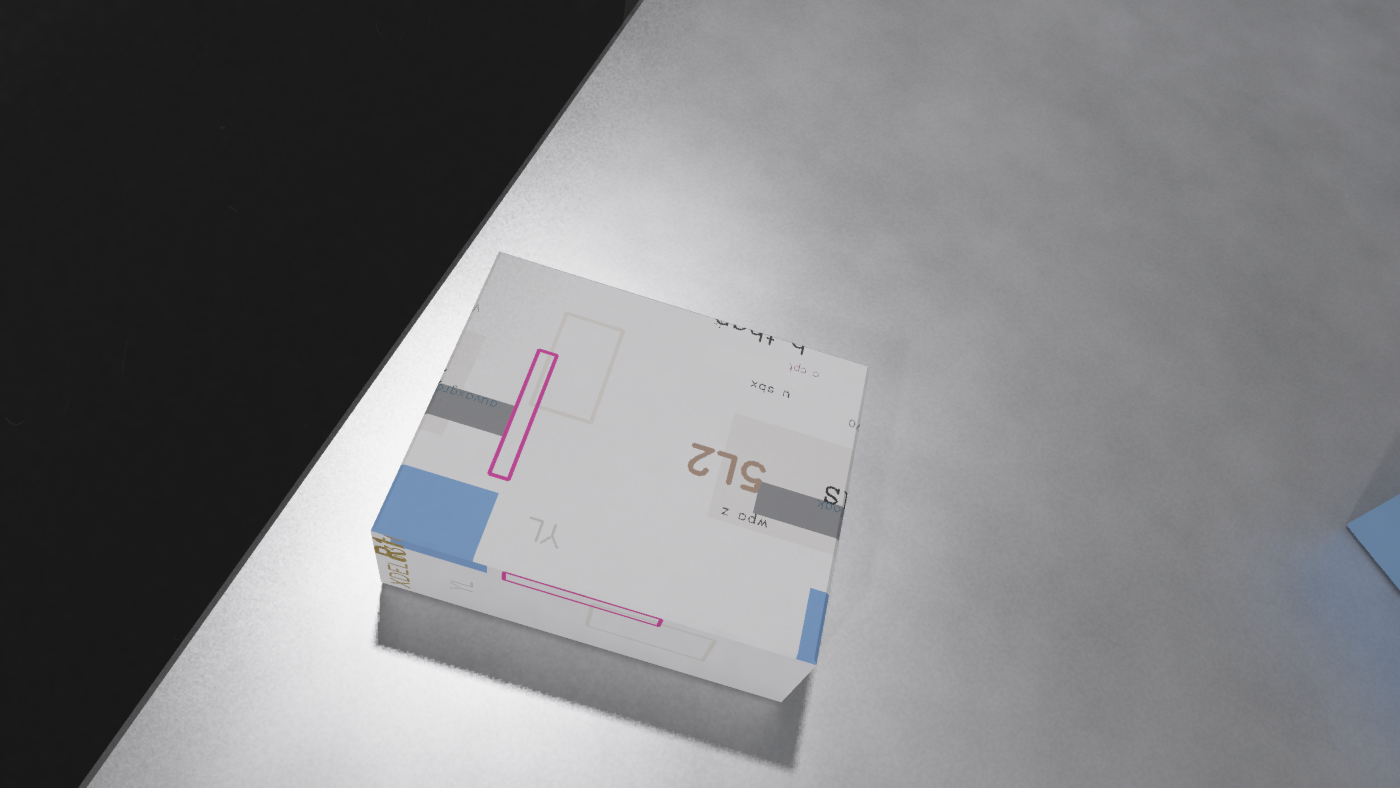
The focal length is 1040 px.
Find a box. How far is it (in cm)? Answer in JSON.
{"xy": [630, 479], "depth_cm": 19.7}
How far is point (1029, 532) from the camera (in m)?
0.239
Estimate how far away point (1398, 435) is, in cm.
27.5
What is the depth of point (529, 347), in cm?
20.8
